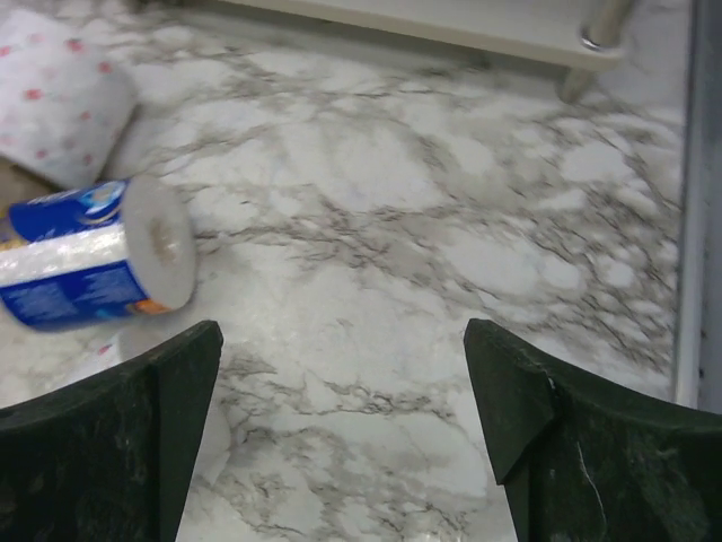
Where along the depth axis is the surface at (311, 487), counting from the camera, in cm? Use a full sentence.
Seen from the camera, the surface at (311, 487) lies at a depth of 33.2 centimetres.
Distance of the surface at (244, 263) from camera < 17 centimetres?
No
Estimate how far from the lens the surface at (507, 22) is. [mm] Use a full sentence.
The z-distance from the camera to the surface at (507, 22) is 344 millimetres.
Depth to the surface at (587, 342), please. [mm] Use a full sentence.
The range from the camera to the surface at (587, 342) is 337 millimetres.
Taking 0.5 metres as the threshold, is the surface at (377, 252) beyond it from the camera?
No
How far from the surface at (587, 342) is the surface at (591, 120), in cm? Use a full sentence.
The actual distance between the surface at (591, 120) and the surface at (587, 342) is close to 19.4 centimetres.
